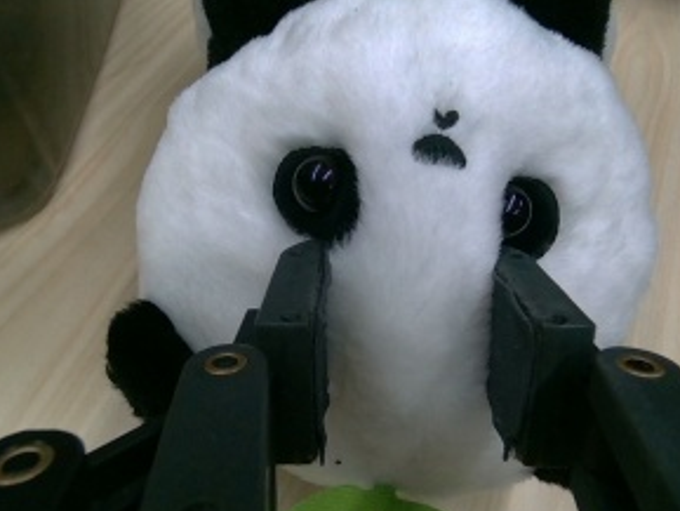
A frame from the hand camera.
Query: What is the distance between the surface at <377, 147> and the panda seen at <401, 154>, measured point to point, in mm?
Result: Approx. 4mm.
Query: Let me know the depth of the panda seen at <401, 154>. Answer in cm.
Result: Approx. 8.7cm.
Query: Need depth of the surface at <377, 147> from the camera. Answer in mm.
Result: Approx. 88mm.
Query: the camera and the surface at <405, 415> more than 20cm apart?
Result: No.
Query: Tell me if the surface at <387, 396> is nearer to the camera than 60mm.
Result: No.
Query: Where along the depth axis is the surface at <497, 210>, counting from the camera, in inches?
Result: Approx. 3.6in.
